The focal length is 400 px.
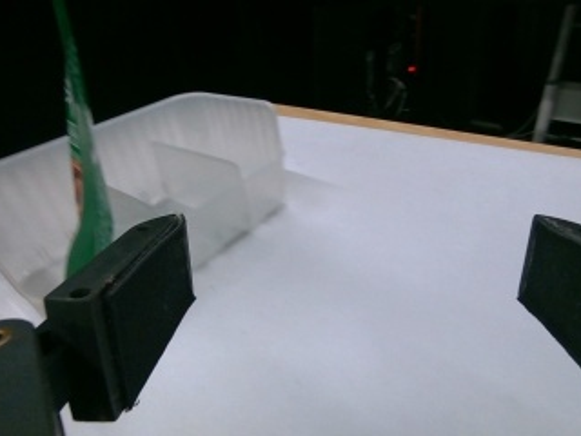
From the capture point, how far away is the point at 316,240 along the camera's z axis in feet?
1.078

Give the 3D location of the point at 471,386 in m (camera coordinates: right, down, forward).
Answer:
(0.097, 0.090, 0.204)

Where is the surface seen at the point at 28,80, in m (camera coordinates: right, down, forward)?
(-0.680, -0.357, 1.075)

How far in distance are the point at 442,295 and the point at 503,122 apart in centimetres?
179.9

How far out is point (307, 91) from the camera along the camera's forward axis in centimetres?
154.5

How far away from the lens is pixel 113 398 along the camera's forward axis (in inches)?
2.70

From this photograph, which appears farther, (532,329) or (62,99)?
(62,99)

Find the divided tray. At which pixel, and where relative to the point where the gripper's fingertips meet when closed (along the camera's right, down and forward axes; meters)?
[200, 173], offset (-0.097, -0.046, 0.249)

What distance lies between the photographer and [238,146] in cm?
39.3

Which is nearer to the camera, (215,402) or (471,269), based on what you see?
(215,402)

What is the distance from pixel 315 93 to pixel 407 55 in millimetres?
678

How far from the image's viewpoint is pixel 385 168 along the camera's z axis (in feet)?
1.368

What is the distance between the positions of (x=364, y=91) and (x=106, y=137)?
1.448 meters

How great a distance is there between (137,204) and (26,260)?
0.376ft

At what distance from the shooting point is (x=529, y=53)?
4.999 ft

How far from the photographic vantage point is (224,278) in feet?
1.000

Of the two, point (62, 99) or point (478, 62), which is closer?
point (62, 99)

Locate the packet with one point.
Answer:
[82,173]

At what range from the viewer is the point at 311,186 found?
40.5 cm
